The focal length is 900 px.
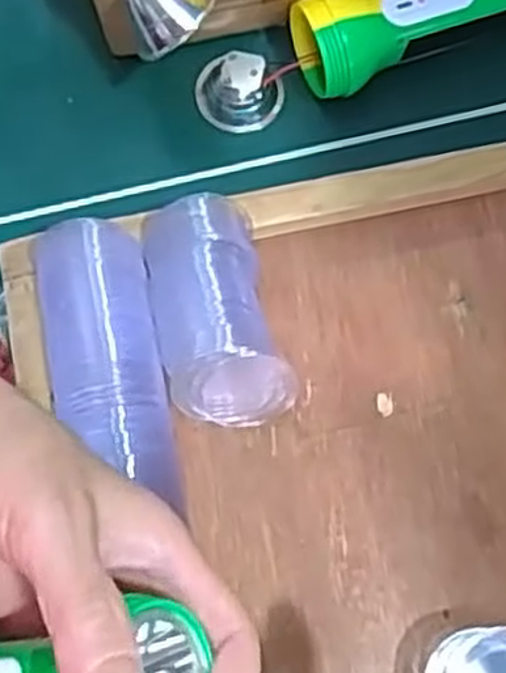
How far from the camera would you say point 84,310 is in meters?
0.390

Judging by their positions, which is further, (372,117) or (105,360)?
(372,117)

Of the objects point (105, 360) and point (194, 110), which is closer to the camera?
point (105, 360)

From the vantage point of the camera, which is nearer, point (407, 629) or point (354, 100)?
point (407, 629)

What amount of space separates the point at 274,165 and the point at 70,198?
0.102 m

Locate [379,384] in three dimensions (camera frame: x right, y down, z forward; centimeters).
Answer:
(5.9, 2.2, 42.1)

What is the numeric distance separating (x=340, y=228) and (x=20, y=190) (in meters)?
0.160

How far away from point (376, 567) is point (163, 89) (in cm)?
25.6

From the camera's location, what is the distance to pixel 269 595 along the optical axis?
0.401 meters

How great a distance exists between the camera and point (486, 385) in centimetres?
41.9

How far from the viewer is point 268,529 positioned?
0.409 metres

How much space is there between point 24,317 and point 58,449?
145 mm

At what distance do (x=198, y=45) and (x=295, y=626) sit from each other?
28.4 cm

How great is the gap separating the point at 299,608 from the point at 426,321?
14.0 cm

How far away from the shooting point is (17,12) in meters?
0.466

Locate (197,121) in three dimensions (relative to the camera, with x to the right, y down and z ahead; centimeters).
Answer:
(-2.8, -11.0, 45.5)

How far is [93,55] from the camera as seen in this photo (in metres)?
0.460

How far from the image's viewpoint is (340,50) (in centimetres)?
42.1

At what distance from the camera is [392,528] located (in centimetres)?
41.2

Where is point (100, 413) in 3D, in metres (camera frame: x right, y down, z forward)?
(-0.061, 0.030, 0.376)

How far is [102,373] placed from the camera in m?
0.381
